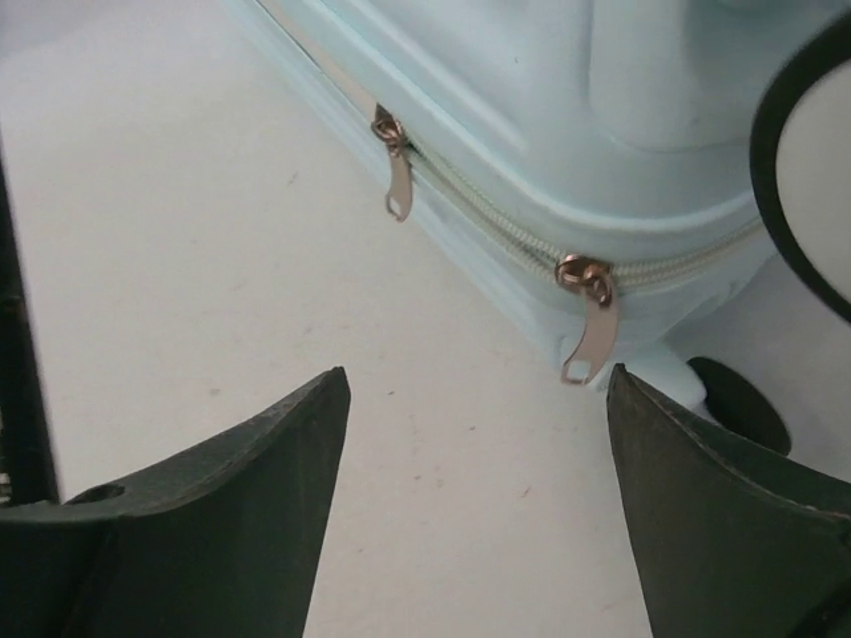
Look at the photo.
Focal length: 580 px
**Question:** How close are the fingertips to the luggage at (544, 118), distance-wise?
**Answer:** approximately 68 mm

